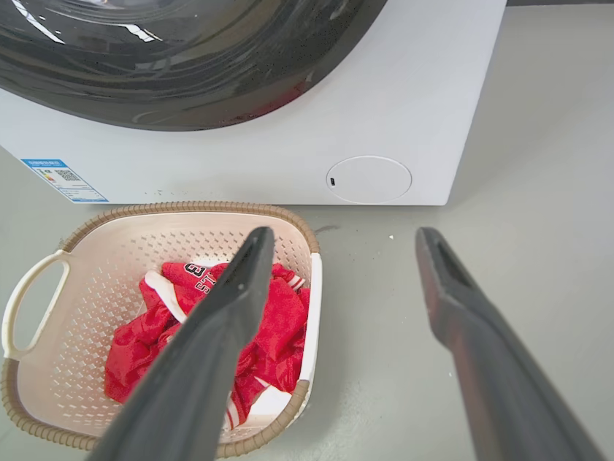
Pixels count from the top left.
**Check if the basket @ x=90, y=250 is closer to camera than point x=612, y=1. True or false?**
true

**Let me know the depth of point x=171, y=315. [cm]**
46.1

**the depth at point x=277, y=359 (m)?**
0.431

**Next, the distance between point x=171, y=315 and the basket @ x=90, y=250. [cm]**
12.6

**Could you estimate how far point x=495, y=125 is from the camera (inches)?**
24.4

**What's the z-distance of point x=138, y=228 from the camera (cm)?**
47.4

